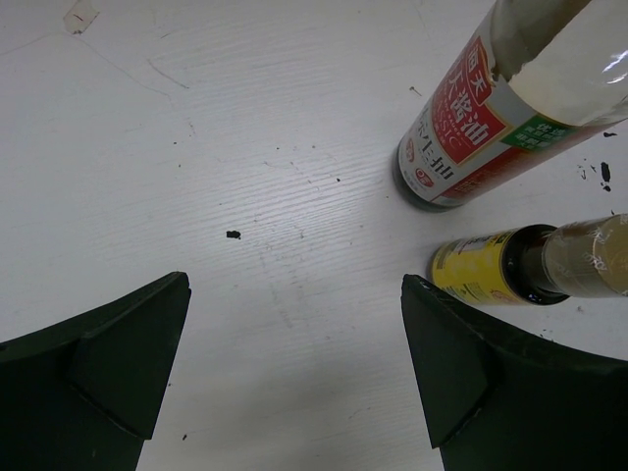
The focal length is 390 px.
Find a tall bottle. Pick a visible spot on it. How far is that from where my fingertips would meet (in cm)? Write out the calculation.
Where the fingertips would meet: pixel (292, 282), depth: about 14.9 cm
Tall bottle: pixel (537, 82), depth: about 12.6 cm
Forward = object depth - fingertip depth = 12.6 - 14.9 = -2.3 cm
Right of the fingertips: about 8.1 cm
Down from the fingertips: about -6.8 cm
Total distance = sqrt(forward^2 + right^2 + down^2) = sqrt((-2.3)^2 + 8.1^2 + (-6.8)^2) = 10.8 cm
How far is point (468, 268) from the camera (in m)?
0.207
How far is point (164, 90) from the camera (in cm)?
29.1
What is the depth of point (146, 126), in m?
0.287
